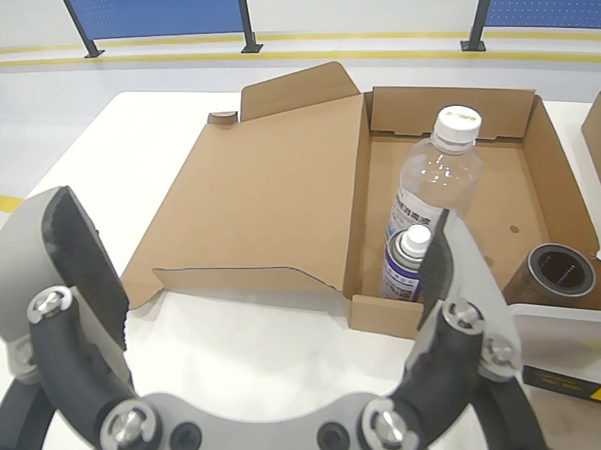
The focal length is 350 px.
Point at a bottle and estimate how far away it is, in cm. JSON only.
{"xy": [441, 171], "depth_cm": 27.3}
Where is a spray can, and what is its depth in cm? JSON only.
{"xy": [404, 249], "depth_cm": 27.8}
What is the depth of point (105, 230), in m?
0.485
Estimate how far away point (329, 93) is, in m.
0.511
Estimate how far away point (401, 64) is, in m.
2.070
